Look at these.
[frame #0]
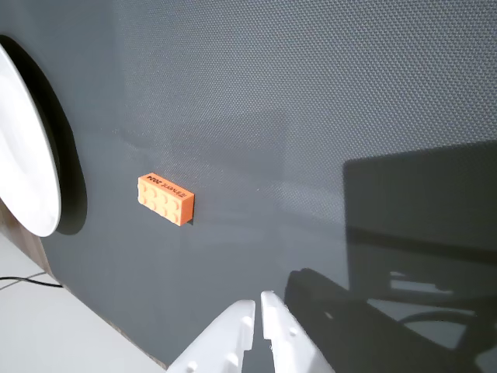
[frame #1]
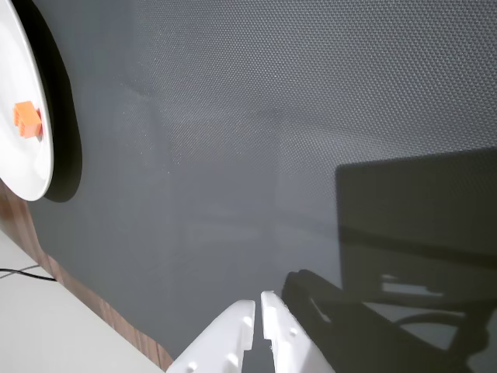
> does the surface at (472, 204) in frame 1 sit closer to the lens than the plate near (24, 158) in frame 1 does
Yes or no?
Yes
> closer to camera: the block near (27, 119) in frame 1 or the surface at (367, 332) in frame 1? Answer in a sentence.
It's the surface at (367, 332) in frame 1.
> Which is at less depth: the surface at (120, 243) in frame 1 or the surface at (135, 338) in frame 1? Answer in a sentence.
The surface at (120, 243) in frame 1 is nearer the lens.
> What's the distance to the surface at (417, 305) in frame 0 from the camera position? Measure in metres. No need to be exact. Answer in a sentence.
It's 0.10 m away.
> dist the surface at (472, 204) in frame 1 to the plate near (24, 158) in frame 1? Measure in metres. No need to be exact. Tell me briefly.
Best guess: 0.33 m.
